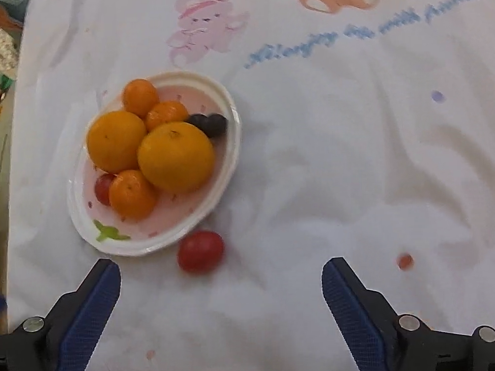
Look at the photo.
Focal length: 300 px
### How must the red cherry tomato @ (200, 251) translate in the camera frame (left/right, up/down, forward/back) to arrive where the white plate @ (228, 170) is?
2.1 cm right / 6.0 cm up / 1.4 cm forward

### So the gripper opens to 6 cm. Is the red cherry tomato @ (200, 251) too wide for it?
No

